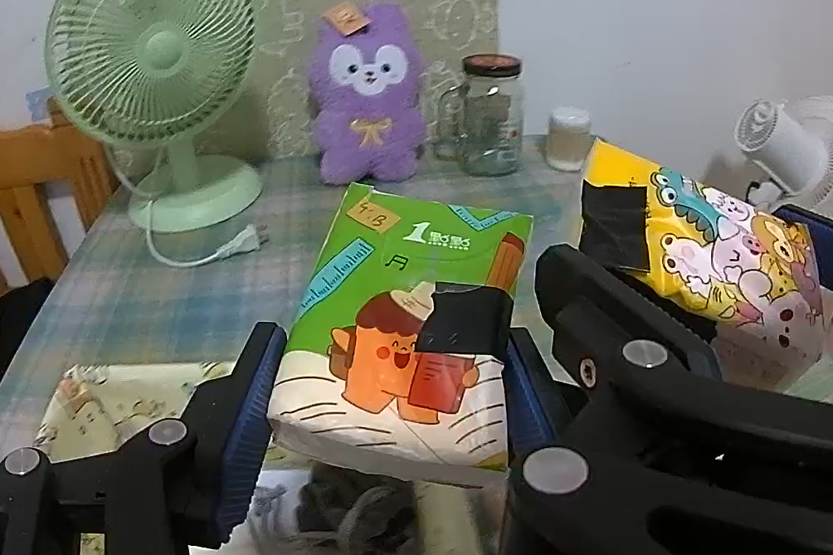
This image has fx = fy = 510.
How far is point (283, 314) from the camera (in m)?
0.417
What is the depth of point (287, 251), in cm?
49.6
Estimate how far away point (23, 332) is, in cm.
65.4
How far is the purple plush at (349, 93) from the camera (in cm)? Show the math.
True size ~ 13.0 cm
Opposite edges: (311, 96), (418, 90)
Apparent size = sqrt((418 - 311)**2 + (96 - 90)**2) = 107 px
Distance = focal length * true size / apparent size = 510 * 13.0 / 107 = 62.0 cm
